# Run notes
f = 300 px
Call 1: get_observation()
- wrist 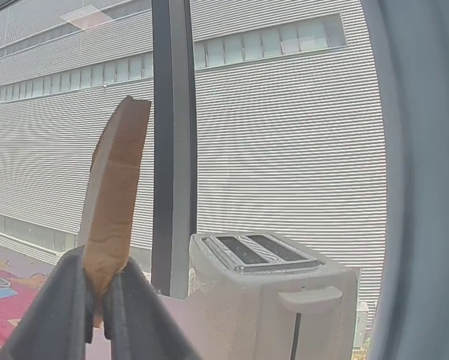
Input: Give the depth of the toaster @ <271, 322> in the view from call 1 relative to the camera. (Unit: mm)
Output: The distance from the camera to the toaster @ <271, 322> in the view from call 1 comes out to 256 mm.
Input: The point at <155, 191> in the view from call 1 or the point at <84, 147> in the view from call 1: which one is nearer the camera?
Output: Between the point at <155, 191> in the view from call 1 and the point at <84, 147> in the view from call 1, the one that comes first in depth is the point at <155, 191> in the view from call 1.
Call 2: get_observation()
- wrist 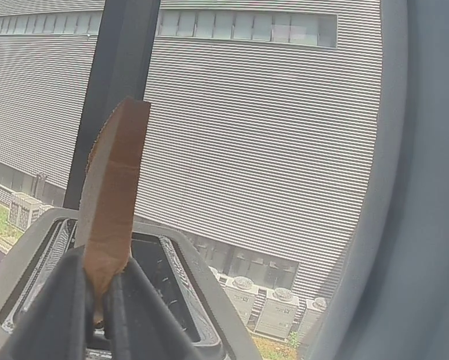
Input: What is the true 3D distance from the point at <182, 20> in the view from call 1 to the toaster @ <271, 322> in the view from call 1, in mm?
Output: Between the point at <182, 20> in the view from call 1 and the toaster @ <271, 322> in the view from call 1, the distance is 916 mm.
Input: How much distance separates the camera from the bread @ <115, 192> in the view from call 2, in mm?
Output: The camera is separated from the bread @ <115, 192> in the view from call 2 by 89 mm.
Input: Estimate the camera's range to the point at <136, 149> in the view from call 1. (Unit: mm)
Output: Along the camera's viewing axis, the point at <136, 149> in the view from call 1 is 91 mm out.
